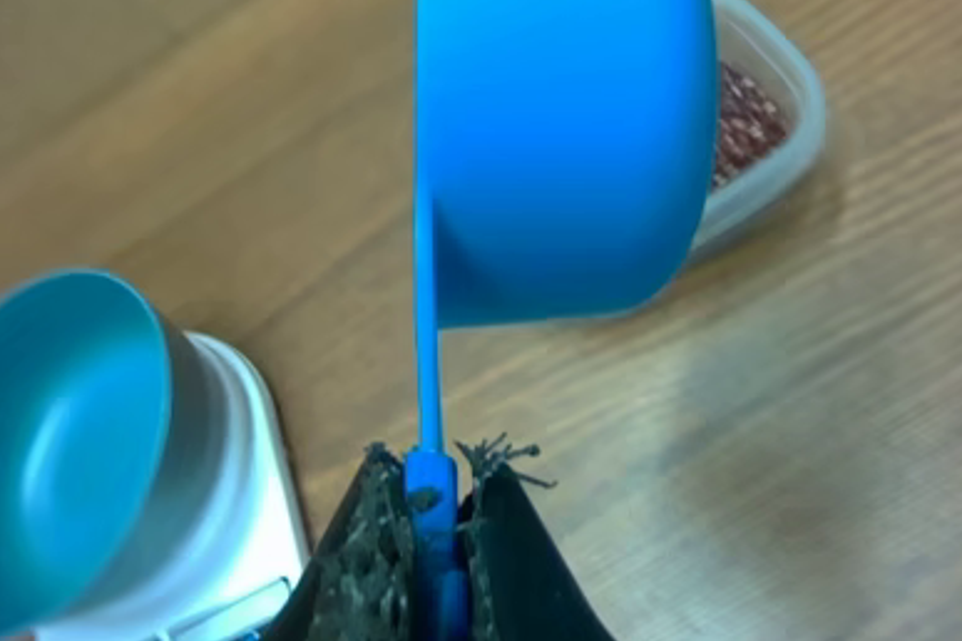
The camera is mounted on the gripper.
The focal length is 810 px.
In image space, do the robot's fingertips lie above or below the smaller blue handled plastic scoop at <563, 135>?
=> below
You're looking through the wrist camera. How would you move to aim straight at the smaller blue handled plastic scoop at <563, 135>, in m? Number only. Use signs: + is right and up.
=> [+0.012, +0.038]
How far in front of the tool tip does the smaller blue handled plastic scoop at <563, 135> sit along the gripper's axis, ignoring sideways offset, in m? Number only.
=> 0.021
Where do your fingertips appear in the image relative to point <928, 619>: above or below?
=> above
